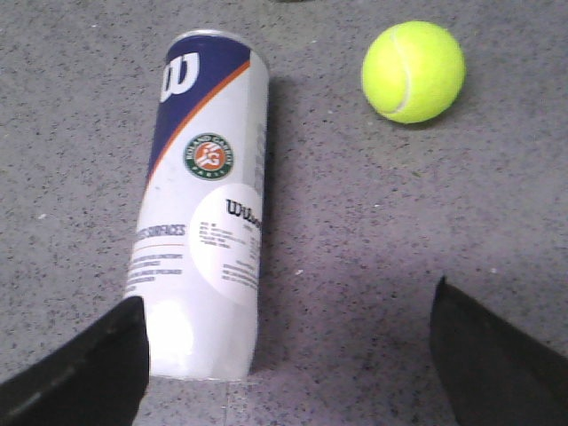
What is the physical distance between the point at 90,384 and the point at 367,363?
189mm

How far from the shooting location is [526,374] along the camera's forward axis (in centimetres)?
7.4

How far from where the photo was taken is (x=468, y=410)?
0.321 feet

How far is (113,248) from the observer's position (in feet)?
0.963

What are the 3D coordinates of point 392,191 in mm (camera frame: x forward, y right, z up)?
(286, 69, 8)

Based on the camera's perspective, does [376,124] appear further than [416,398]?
Yes

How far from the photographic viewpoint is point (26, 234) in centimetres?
30.7

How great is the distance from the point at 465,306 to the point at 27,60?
1.344ft

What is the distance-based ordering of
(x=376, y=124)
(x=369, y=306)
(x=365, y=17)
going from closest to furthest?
(x=369, y=306) → (x=376, y=124) → (x=365, y=17)

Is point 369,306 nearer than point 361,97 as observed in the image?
Yes

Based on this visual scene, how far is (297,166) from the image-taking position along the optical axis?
30.1 centimetres

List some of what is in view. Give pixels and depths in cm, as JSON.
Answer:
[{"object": "can", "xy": [206, 204], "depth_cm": 22.4}, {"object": "ball", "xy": [412, 70], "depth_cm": 26.0}]

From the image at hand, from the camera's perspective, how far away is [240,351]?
0.214 metres

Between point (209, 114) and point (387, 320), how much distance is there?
0.156m

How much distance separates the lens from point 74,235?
30.2 centimetres

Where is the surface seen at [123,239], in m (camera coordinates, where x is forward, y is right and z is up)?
(0.296, -0.111, -0.024)

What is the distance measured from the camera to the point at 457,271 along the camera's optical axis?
0.260 meters

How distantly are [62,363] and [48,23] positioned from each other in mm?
404
